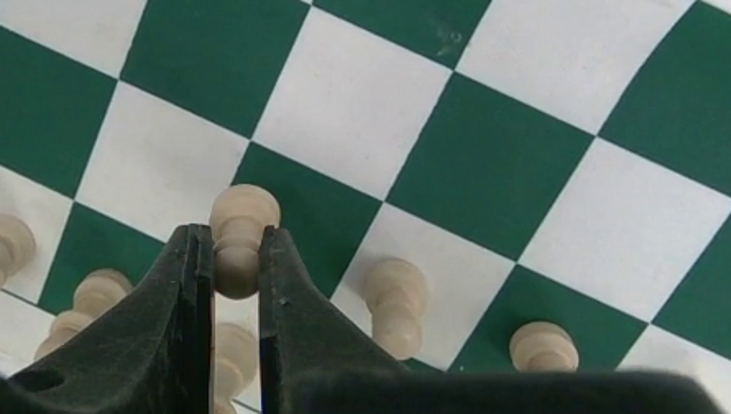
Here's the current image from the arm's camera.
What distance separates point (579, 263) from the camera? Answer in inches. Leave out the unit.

7.4

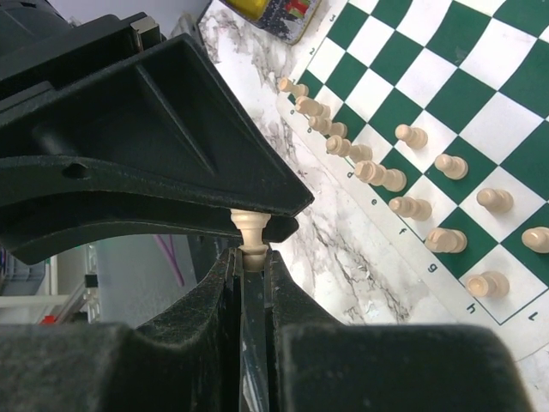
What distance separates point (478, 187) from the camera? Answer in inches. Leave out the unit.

10.2

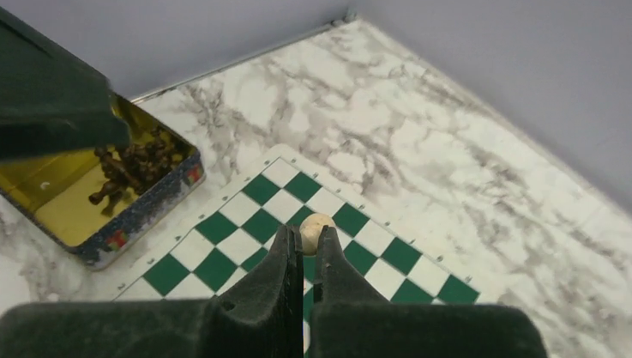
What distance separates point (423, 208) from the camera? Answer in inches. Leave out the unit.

18.4

